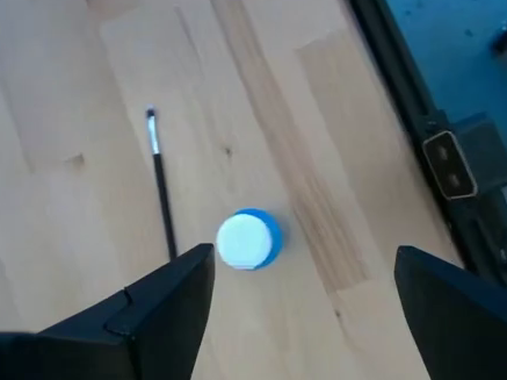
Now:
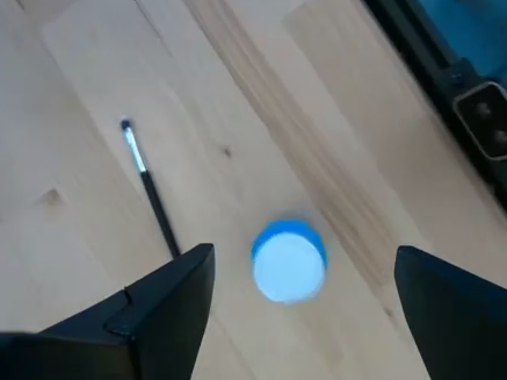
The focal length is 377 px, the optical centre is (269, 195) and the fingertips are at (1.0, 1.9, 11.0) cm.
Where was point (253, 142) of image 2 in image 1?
[252, 148]
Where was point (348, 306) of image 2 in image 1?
[304, 302]
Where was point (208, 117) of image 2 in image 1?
[218, 120]
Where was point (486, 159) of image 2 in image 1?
[444, 199]
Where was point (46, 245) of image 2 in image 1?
[65, 199]
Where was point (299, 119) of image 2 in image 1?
[294, 136]
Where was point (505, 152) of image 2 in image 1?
[456, 194]
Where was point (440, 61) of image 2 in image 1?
[422, 109]
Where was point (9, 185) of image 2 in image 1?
[47, 144]
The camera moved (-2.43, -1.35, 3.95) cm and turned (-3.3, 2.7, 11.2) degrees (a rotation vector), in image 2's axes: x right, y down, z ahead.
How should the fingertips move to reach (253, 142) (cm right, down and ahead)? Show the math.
Same point in image 1: (252, 148)
Lens distortion: small
Corrected for the turn = (252, 148) rotated by (3.3, -2.7, -11.2) degrees = (223, 132)
Parallax in x = 223 - 253 = -30 px
Pixels from centre = 223 - 269 = -46 px
Depth = (focal length * move right - pixels from centre * move ahead) / parallax = (377 * (-2.43) - (-46) * 3.95) / (-30) = (-916.11 - (-181.7)) / (-30) = -734.41 / (-30) = 24.5 cm
Right of the camera = (x - centre x) * depth / focal length = (253 - 269) * 24.5 / 377 = -1.0 cm
Down from the camera = (y - centre y) * depth / focal length = (142 - 195) * 24.5 / 377 = -3.4 cm
From the fingertips = (right, down, depth) - fingertips = (-1.0, -3.4, 24.5) - (1.0, 1.9, 11.0) = (-2.0, -5.3, 13.5) cm
Would the fingertips close on that exact spot? no
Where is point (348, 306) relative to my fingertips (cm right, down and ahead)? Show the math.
Same point in image 1: (304, 302)
Lens distortion: small
Corrected for the turn = (304, 302) rotated by (3.3, -2.7, -11.2) degrees = (304, 272)
Parallax in x = 304 - 348 = -44 px
Pixels from centre = 304 - 269 = 35 px
Depth = (focal length * move right - pixels from centre * move ahead) / parallax = (377 * (-2.43) - 35 * 3.95) / (-44) = (-916.11 - 138.25) / (-44) = -1054.36 / (-44) = 24.0 cm
Right of the camera = (x - centre x) * depth / focal length = (348 - 269) * 24.0 / 377 = 5.0 cm
Down from the camera = (y - centre y) * depth / focal length = (306 - 195) * 24.0 / 377 = 7.1 cm
From the fingertips = (right, down, depth) - fingertips = (5.0, 7.1, 24.0) - (1.0, 1.9, 11.0) = (4.0, 5.2, 13.0) cm
Would the fingertips close on that exact spot? no
